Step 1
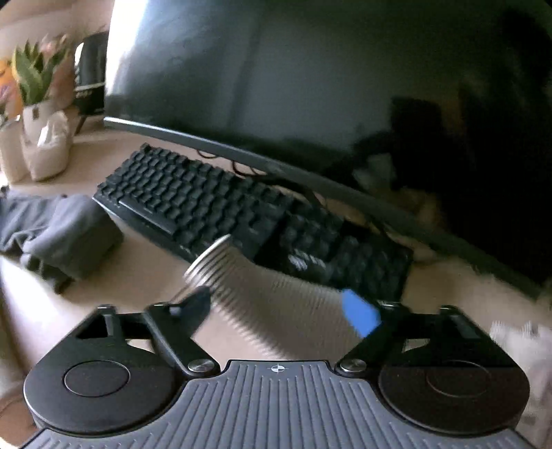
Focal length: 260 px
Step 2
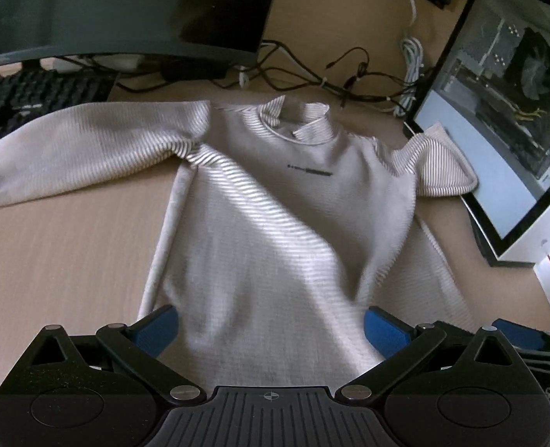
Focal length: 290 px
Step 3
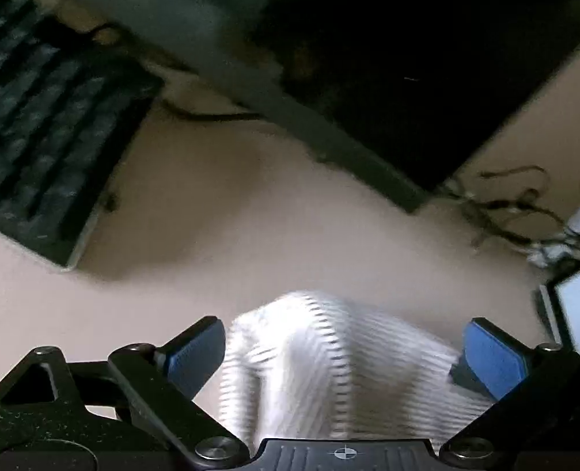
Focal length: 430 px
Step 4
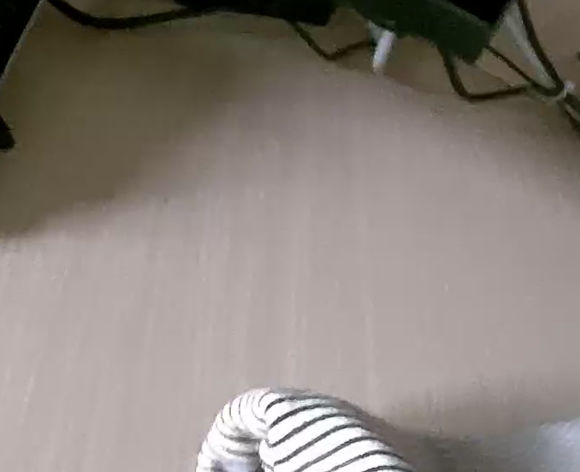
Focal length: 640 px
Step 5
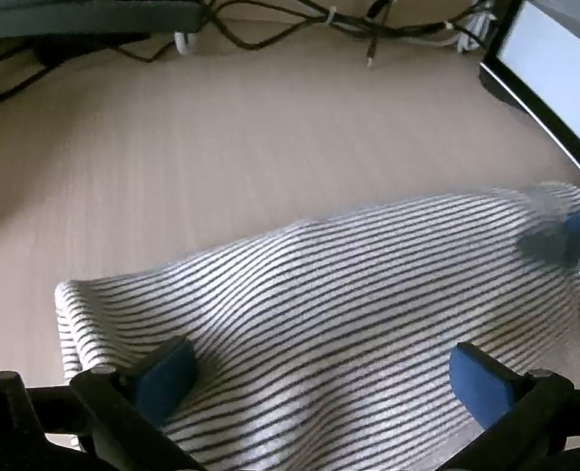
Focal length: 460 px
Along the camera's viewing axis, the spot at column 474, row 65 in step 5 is 52.5 centimetres out.
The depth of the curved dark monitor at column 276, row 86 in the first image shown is 22.1 centimetres.
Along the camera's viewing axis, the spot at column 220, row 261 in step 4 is 23.3 centimetres out.
